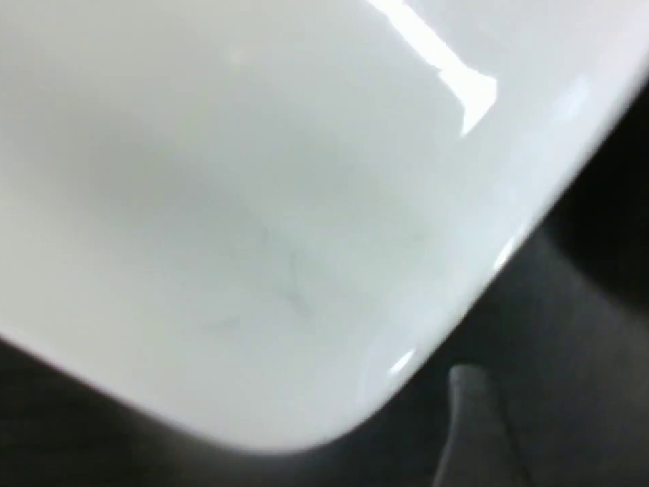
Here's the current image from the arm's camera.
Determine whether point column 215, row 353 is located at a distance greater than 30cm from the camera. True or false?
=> False.
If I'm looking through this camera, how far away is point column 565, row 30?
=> 14.3cm.
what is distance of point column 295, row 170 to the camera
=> 14.6cm.
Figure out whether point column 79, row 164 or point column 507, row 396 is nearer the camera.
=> Point column 79, row 164.
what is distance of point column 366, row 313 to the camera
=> 15.5cm.
